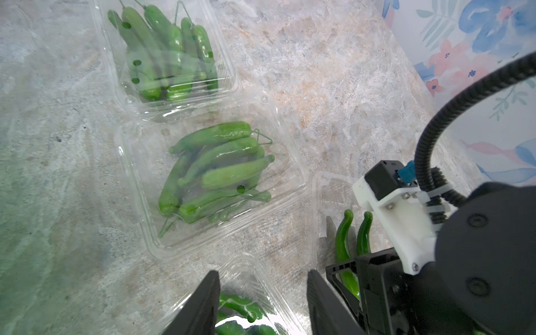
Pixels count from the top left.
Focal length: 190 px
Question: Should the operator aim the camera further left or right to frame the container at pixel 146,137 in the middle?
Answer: Left

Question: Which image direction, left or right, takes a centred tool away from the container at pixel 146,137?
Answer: Right

